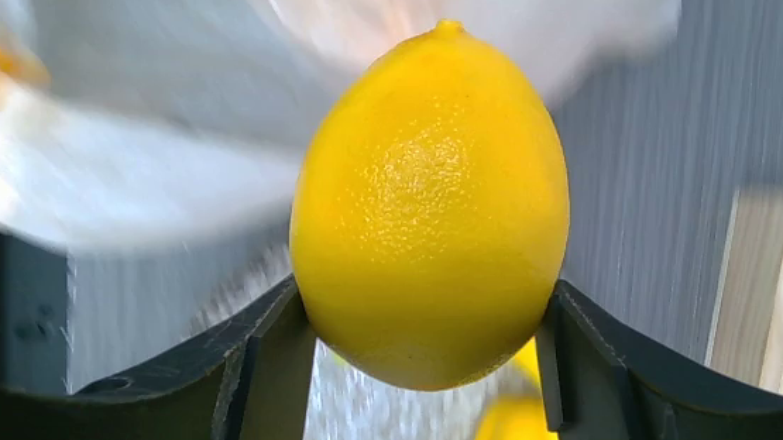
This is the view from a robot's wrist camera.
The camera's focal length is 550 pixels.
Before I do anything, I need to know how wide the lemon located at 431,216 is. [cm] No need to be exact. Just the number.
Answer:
6
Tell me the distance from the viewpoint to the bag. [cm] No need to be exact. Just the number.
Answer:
30
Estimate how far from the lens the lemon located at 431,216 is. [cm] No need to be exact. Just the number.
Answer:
11
